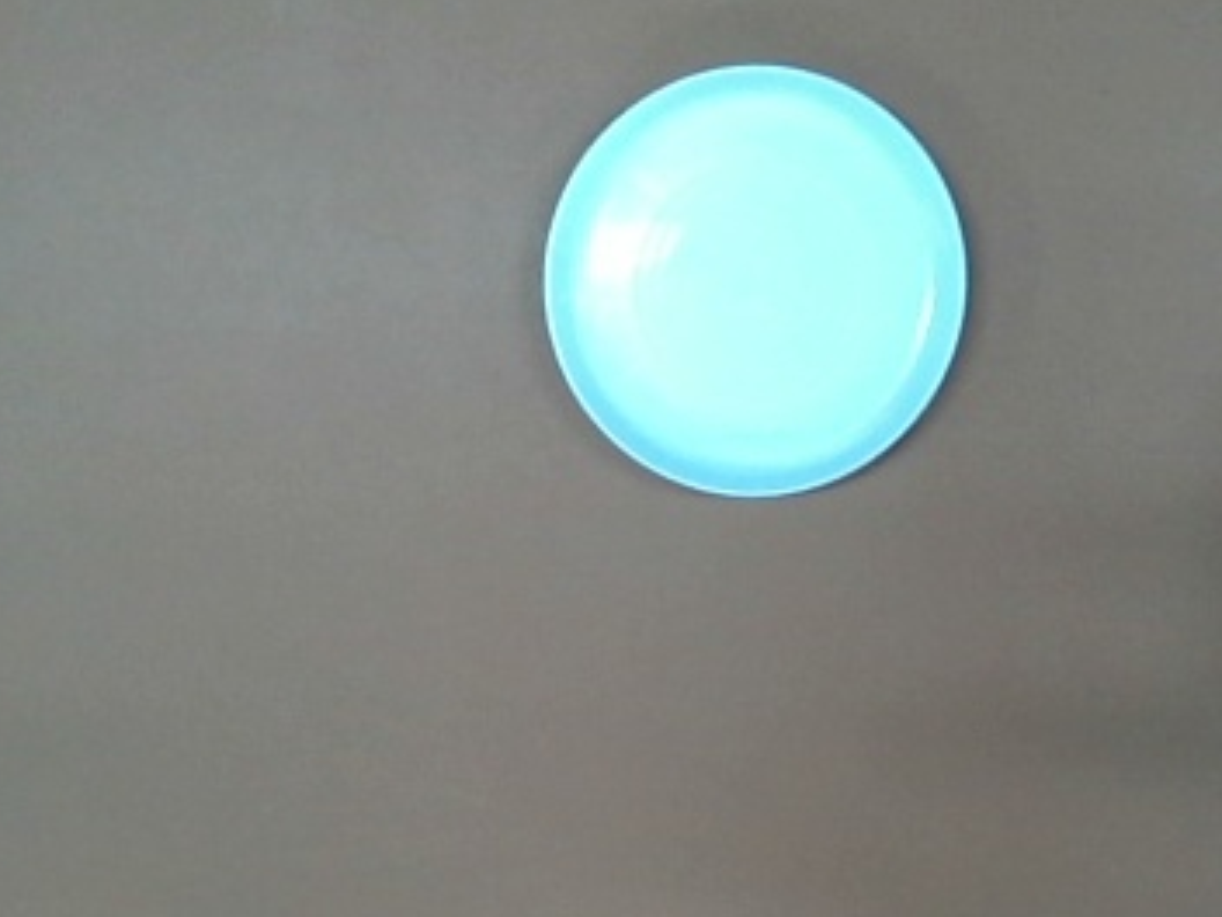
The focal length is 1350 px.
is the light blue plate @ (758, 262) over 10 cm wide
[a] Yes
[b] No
[a] Yes
